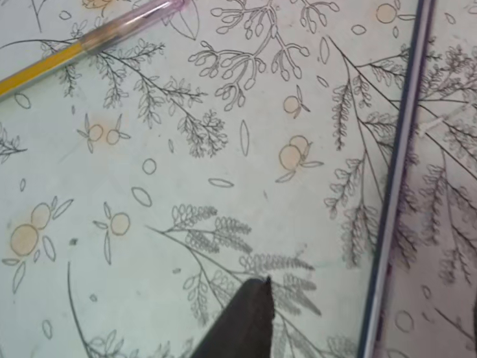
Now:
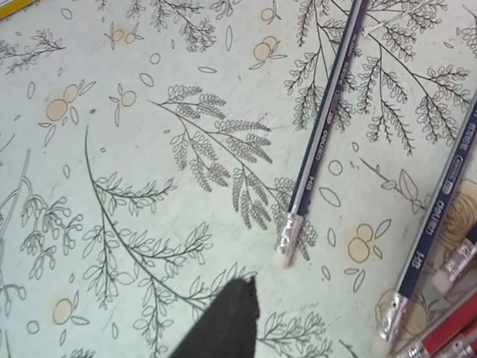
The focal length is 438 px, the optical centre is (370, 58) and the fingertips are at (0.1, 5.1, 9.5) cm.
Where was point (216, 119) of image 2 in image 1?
[241, 253]
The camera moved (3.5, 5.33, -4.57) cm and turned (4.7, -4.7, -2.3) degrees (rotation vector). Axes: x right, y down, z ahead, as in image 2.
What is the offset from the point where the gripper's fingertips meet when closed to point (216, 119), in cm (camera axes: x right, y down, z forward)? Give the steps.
Same point in image 1: (241, 253)
Lens distortion: small
Corrected for the turn = (241, 253) rotated by (-4.7, 4.7, 2.3) degrees = (266, 288)
Shift in y = 288 - 119 = 169 px
Pixels from centre = 288 - 58 = 230 px
Depth = (focal length × move down - pixels from centre × move ahead) / shift = (438 × 5.33 - 230 × (-4.57)) / 169 = (2334.54 - (-1051.1)) / 169 = 3385.64 / 169 = 20.0 cm
Right of the camera ≈ -7.0 cm
Down from the camera ≈ 2.6 cm
From the fingertips = (right, down, depth) - fingertips = (-7.0, 2.6, 20.0) - (0.1, 5.1, 9.5) = (-7.1, -2.5, 10.5) cm
Between the fingers? no
